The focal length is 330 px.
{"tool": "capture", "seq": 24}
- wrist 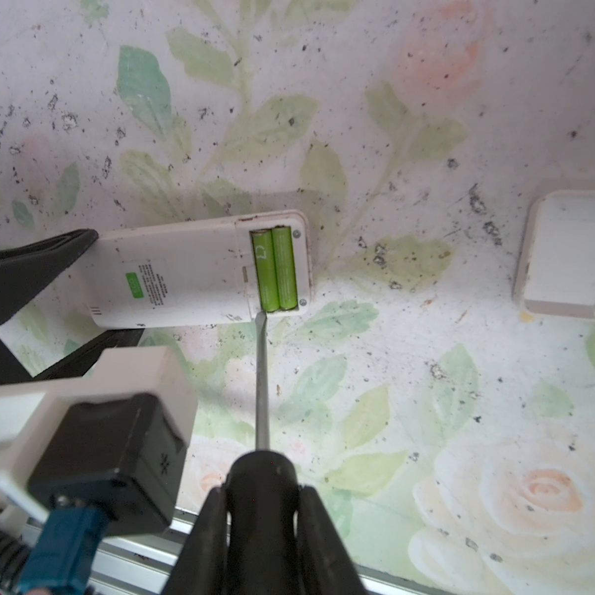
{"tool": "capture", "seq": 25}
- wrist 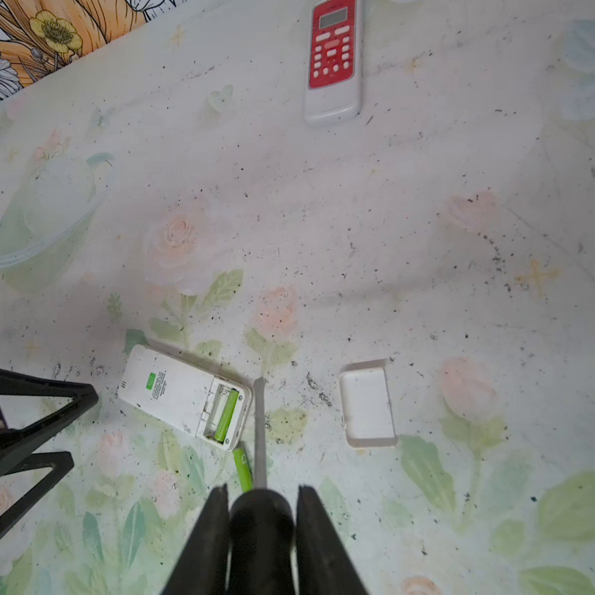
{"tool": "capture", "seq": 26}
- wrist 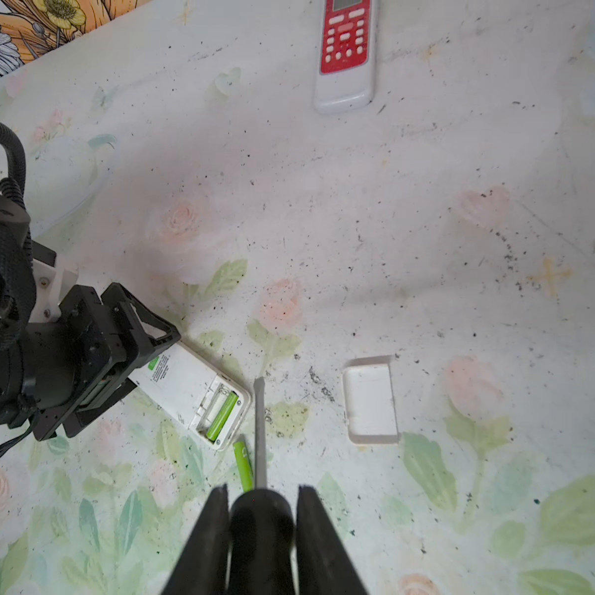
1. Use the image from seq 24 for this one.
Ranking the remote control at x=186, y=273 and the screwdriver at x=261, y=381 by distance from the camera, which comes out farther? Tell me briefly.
Looks like the remote control.
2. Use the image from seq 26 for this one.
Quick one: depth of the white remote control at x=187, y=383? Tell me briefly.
Close to 303 mm.
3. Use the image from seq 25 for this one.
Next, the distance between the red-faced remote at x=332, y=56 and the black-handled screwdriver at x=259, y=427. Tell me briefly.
Approximately 333 mm.
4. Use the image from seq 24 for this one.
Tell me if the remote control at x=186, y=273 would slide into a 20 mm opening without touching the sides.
No.
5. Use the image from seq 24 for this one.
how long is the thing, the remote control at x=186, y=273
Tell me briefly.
Estimated 136 mm.
